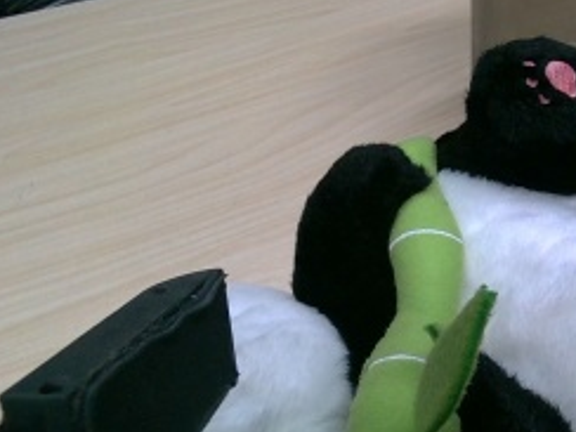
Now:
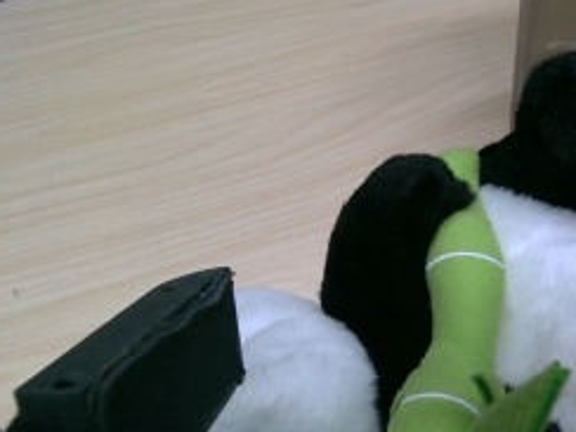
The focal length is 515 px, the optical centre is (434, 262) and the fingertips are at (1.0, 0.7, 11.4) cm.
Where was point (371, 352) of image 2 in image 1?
[342, 331]
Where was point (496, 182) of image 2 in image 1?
[453, 167]
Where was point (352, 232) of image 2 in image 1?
[318, 220]
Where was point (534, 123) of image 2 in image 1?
[482, 108]
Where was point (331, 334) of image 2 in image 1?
[303, 316]
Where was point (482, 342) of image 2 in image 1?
[442, 309]
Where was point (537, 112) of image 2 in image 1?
[484, 97]
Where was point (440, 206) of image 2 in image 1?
[399, 190]
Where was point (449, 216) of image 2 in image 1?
[408, 198]
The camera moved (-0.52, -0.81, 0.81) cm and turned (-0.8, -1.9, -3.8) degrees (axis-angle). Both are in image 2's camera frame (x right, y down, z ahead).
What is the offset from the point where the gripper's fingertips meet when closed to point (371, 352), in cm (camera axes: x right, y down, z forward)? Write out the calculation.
Match in image 1: (342, 331)
Lens distortion: small
With the camera's turn undone = (342, 331) rotated by (0.8, 1.9, 3.8) degrees = (356, 318)
Disparity in y = 318 − 352 = -34 px
Pixels from centre = 318 − 262 = 56 px
Depth = (focal length × move down − pixels from centre × move ahead) / disparity = (515 × (-0.81) − 56 × 0.81) / (-34) = (-417.15 − 45.36) / (-34) = -462.51 / (-34) = 13.6 cm
Right of the camera = (x − centre x) × depth / focal length = (371 − 434) × 13.6 / 515 = -1.7 cm
Down from the camera = (y − centre y) × depth / focal length = (352 − 262) × 13.6 / 515 = 2.4 cm
Offset = (right, down, depth) − fingertips = (-1.7, 2.4, 13.6) − (1.0, 0.7, 11.4) = (-2.7, 1.7, 2.2) cm
Is that point where the fingertips would close? no
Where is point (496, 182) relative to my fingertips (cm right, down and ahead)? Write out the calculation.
Match in image 1: (453, 167)
Lens distortion: small
With the camera's turn undone = (453, 167) rotated by (0.8, 1.9, 3.8) degrees = (477, 161)
Disparity in y = 161 − 182 = -21 px
Pixels from centre = 161 − 262 = -101 px
Depth = (focal length × move down − pixels from centre × move ahead) / disparity = (515 × (-0.81) − (-101) × 0.81) / (-21) = (-417.15 − (-81.81)) / (-21) = -335.34 / (-21) = 16.0 cm
Right of the camera = (x − centre x) × depth / focal length = (496 − 434) × 16.0 / 515 = 1.9 cm
Down from the camera = (y − centre y) × depth / focal length = (182 − 262) × 16.0 / 515 = -2.5 cm
Offset = (right, down, depth) − fingertips = (1.9, -2.5, 16.0) − (1.0, 0.7, 11.4) = (0.9, -3.2, 4.6) cm
Is that point where the fingertips would close? no
